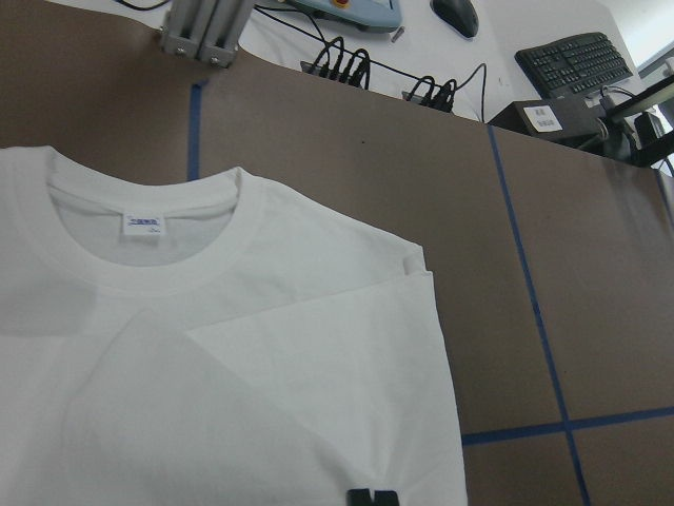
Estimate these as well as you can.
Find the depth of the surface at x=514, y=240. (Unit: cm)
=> ~61 cm
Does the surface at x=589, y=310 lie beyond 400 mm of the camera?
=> Yes
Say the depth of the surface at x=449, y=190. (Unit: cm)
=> ~59 cm
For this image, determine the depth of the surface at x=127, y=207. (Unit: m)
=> ~0.39 m
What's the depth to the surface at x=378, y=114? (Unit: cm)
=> ~58 cm
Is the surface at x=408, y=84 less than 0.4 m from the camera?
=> No
